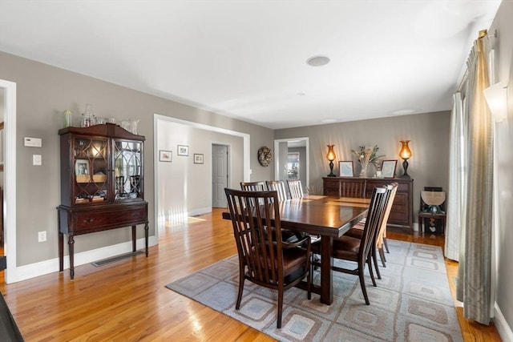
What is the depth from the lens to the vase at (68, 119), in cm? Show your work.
Opposite edges: (67, 109), (68, 127)
Physical size across the line of sight ≈ 19.6 cm
Size in pixels = √((68 - 67)² + (127 - 109)²) = 18 px
Focal length ≈ 250 px
Distance = focal length · physical size / size in pixels = 250 · 19.6 / 18 = 272.2 cm
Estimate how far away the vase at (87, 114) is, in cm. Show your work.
Opposite edges: (87, 104), (87, 127)
Physical size across the line of sight ≈ 26.8 cm
Size in pixels = 127 - 104 = 23 px
Distance = focal length · physical size / size in pixels = 250 · 26.8 / 23 = 291.3 cm
